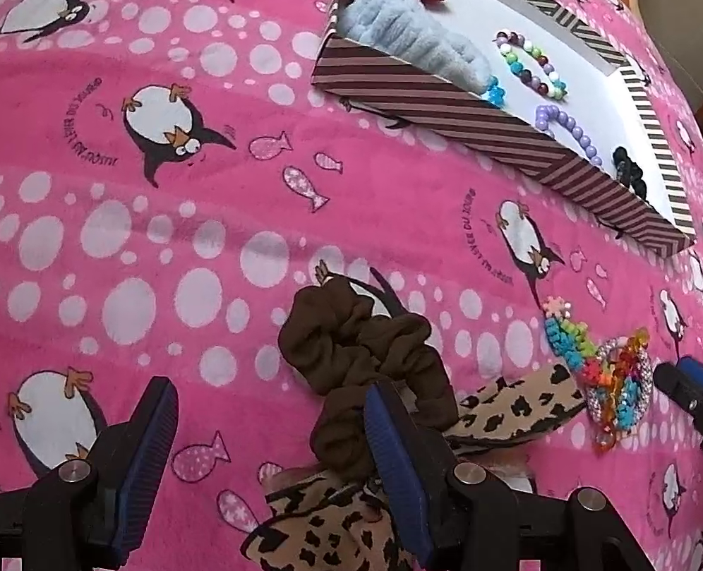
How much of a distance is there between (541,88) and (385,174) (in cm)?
18.6

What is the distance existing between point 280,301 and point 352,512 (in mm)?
80

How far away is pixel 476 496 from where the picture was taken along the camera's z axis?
7.4 centimetres

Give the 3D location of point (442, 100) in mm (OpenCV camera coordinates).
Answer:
(48, -90, 199)

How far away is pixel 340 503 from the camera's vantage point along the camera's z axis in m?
0.13

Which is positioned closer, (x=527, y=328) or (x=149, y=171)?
(x=149, y=171)

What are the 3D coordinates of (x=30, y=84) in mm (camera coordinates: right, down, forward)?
(-140, -94, 142)

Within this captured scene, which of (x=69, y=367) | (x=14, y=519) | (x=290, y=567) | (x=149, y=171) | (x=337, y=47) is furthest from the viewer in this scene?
(x=337, y=47)

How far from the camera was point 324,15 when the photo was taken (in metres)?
0.23

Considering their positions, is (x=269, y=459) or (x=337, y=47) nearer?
(x=269, y=459)

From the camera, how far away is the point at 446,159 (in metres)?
0.22

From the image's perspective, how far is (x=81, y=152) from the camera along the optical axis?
0.473 ft

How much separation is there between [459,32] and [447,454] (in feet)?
0.97

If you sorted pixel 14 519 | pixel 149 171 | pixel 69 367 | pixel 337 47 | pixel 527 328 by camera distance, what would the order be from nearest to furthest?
pixel 14 519, pixel 69 367, pixel 149 171, pixel 337 47, pixel 527 328

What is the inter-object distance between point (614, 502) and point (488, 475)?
0.21 metres

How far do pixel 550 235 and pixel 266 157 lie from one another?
0.17 m

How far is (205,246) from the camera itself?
0.15 meters

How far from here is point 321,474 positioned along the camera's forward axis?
0.462 ft

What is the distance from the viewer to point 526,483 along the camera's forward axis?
0.594ft

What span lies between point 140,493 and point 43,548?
27 mm

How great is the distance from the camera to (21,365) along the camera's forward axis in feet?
0.37

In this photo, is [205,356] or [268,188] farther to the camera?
[268,188]

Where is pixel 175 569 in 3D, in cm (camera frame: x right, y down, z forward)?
(-5.4, 9.7, 11.5)
